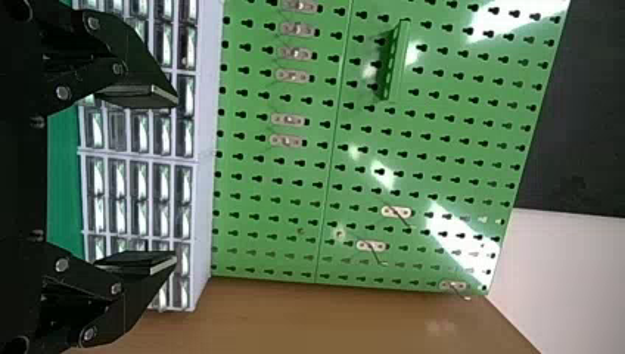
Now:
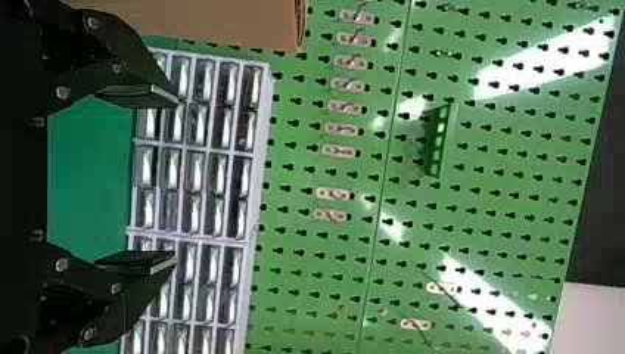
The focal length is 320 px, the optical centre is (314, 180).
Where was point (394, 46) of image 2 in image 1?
out of view
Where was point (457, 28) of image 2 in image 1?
out of view
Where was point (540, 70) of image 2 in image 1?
out of view
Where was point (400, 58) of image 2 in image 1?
out of view
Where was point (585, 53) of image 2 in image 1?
out of view
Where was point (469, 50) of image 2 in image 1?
out of view
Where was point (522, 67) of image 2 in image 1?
out of view
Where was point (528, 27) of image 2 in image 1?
out of view
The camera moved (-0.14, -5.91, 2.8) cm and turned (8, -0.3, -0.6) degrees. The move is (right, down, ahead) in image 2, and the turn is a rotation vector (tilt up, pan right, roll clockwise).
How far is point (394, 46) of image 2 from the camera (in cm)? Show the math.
In image 1: out of view, so can't triangulate
Estimated depth ≈ 76.1 cm
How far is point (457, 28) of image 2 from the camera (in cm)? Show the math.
In image 1: out of view, so can't triangulate
Estimated depth ≈ 74.9 cm
